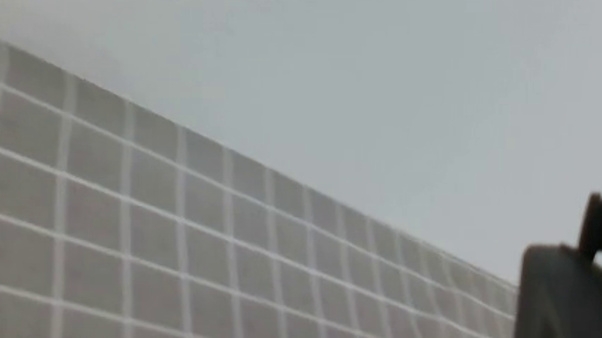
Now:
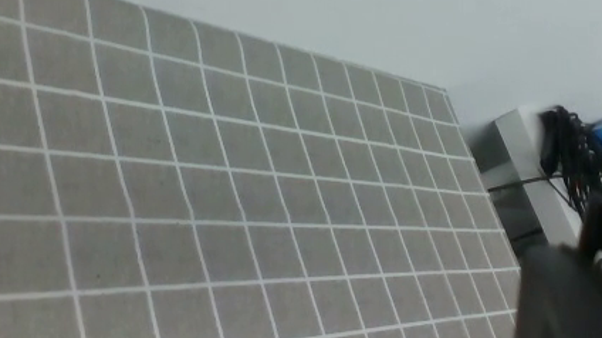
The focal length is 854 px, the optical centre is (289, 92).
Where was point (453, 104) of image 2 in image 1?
hidden
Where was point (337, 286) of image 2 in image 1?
out of view
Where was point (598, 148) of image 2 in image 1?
out of view
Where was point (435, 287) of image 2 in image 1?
out of view
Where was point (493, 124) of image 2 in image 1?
hidden
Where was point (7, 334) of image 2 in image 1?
out of view
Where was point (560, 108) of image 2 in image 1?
out of view
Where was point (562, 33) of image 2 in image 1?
out of view
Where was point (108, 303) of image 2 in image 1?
out of view
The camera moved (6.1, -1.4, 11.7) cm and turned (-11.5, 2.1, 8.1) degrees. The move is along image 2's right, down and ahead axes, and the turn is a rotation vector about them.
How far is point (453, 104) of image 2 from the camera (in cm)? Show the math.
In image 1: hidden, so can't triangulate
Depth by eye ≈ 96.5 cm
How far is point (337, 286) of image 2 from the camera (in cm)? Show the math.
In image 1: out of view, so can't triangulate
Depth by eye ≈ 63.5 cm
